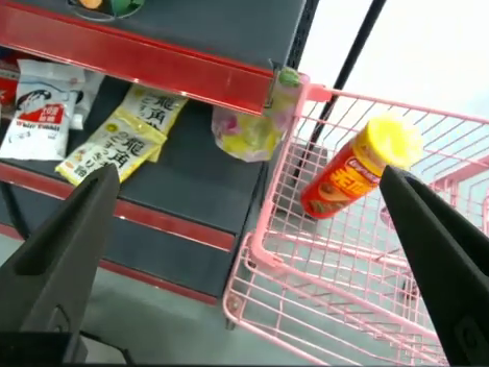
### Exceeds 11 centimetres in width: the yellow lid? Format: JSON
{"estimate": false}

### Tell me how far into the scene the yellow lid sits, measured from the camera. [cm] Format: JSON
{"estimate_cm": 38.5}

